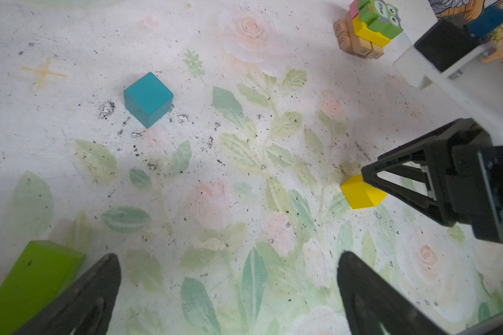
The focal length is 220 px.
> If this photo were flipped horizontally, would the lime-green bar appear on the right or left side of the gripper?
Right
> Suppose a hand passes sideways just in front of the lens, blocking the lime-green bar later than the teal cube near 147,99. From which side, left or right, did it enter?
Right
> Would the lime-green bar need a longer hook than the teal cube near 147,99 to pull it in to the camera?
No
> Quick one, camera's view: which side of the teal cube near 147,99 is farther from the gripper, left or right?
Left
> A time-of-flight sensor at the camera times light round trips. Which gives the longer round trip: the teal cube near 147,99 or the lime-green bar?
The teal cube
